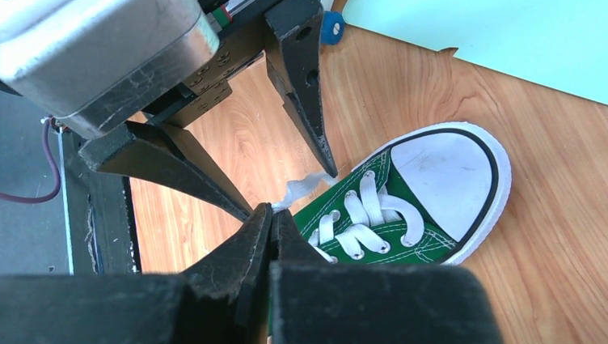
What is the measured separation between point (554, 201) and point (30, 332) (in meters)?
0.26

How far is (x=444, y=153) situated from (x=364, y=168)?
5.2cm

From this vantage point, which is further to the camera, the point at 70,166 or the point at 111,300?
the point at 70,166

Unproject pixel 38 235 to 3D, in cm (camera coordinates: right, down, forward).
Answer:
(-39.8, 9.6, 49.7)

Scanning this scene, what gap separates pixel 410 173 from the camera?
0.22 m

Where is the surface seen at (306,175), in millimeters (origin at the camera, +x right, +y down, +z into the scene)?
(1, 3, 304)

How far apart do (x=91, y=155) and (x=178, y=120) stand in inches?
2.71

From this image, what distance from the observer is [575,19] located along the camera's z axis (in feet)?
0.75

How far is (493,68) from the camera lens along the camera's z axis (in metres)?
0.25

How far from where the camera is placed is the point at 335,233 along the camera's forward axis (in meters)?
0.23

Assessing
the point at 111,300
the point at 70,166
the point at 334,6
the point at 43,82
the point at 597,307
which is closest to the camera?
the point at 111,300

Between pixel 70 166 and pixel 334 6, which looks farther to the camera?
pixel 70 166

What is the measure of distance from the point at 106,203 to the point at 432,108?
398mm

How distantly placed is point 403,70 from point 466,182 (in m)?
0.11

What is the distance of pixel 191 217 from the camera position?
1.190 feet

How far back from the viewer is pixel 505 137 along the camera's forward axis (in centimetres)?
23.9

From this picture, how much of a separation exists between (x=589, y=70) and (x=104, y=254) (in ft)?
1.64

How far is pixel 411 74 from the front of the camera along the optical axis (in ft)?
0.90

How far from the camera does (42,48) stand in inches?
2.59

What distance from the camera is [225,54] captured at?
0.466 feet

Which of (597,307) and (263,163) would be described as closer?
(597,307)

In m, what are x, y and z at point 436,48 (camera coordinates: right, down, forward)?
(0.100, -0.093, 0.265)

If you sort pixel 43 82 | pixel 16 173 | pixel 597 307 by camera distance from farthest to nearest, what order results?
pixel 16 173
pixel 597 307
pixel 43 82
